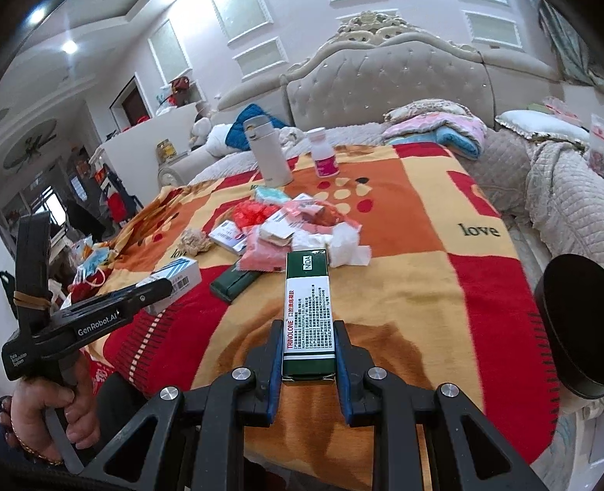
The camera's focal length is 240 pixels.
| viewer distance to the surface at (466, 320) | 160 mm |
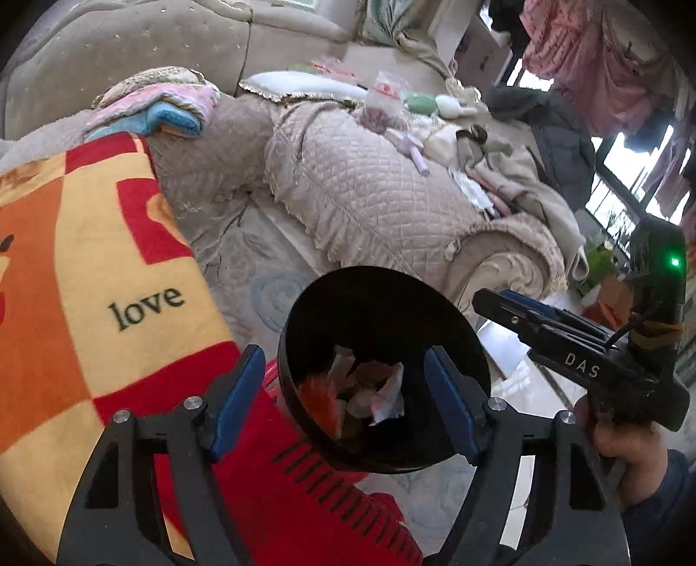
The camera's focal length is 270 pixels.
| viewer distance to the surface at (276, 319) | 762 mm |
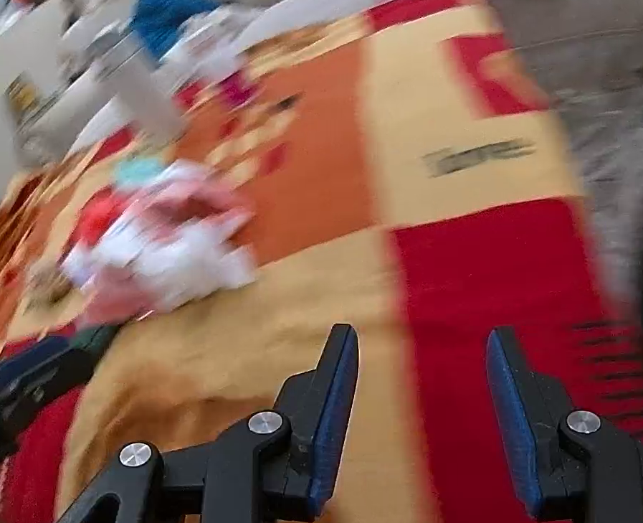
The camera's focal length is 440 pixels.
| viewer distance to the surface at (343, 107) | 363 mm |
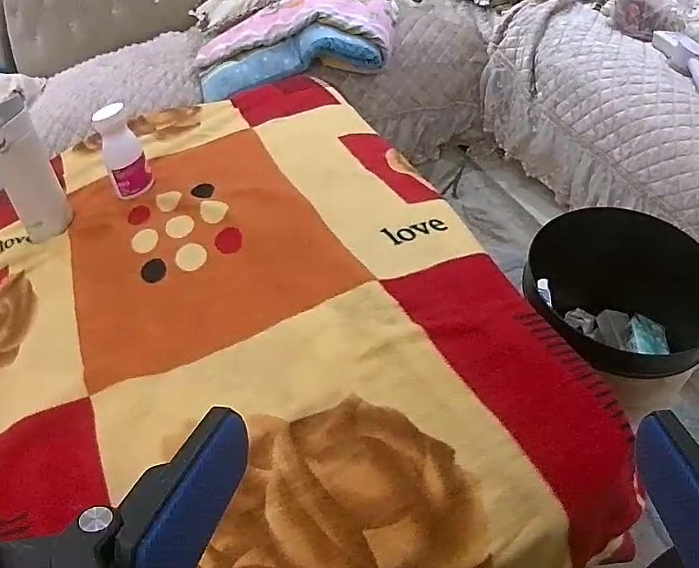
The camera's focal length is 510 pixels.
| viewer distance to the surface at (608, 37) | 1031 mm |
